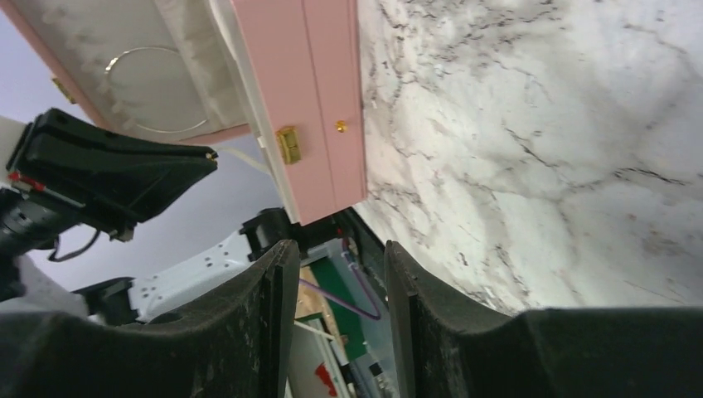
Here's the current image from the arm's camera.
**Question:** The spot at pixel (167, 65) — depth in cm? Tell me briefly.
**Answer:** Around 40.0 centimeters.

**Question:** how far away is the spot at pixel (353, 273) from the camera in this shot
(in cm) Tell me briefly.
**Answer:** Roughly 66.5 centimeters from the viewpoint.

**Question:** In terms of distance to the camera, which is greater: the spot at pixel (123, 43) or the spot at pixel (167, 213)? Tell me briefly.
**Answer:** The farther one is the spot at pixel (167, 213).

**Question:** Where along the depth axis is the spot at pixel (298, 279), counting from the camera in cm? Tell me briefly.
**Answer:** The camera is 14.6 centimeters from the spot at pixel (298, 279).

**Question:** In this image, which is closer: the spot at pixel (375, 114) or the spot at pixel (529, 348)? Tell me briefly.
**Answer:** The spot at pixel (529, 348) is closest.

